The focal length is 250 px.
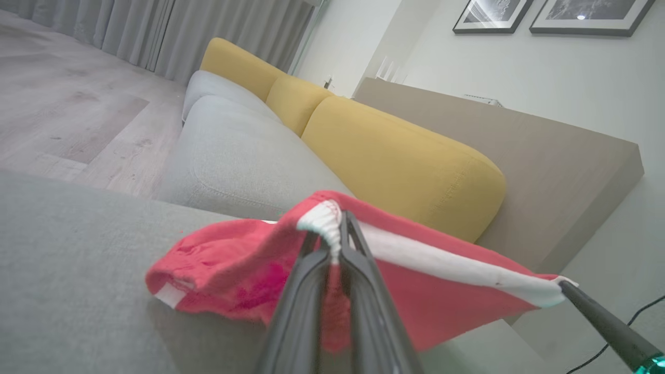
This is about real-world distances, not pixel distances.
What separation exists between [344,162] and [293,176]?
0.490 metres

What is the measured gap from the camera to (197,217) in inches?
12.57

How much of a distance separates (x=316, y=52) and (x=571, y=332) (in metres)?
2.924

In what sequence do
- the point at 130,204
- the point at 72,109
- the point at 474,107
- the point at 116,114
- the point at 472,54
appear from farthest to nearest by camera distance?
the point at 472,54, the point at 116,114, the point at 72,109, the point at 474,107, the point at 130,204

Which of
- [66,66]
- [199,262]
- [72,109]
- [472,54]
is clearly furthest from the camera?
[66,66]

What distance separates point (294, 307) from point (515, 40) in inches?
69.74

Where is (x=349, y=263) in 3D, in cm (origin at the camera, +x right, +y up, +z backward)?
(0.5, -2.0, -7.7)

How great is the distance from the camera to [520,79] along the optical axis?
121.0cm

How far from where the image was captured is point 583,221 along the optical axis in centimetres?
70.3

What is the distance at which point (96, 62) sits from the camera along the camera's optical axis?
6.662 feet

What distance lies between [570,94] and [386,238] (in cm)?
140.4

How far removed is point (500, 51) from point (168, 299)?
5.811ft

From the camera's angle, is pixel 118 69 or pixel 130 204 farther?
pixel 118 69

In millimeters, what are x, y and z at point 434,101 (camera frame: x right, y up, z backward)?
(497, 481, -1238)

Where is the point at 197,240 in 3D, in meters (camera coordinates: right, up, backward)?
(-0.115, -0.035, -0.213)

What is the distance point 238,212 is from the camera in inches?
19.84

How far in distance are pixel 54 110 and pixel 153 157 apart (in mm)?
479

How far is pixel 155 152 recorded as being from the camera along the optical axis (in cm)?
118.9

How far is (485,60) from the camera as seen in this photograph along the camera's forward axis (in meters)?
1.395

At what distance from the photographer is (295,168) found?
0.752 m

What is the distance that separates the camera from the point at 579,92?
1.001 metres

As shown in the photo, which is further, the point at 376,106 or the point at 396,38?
the point at 396,38

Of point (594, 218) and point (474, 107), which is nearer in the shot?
point (594, 218)
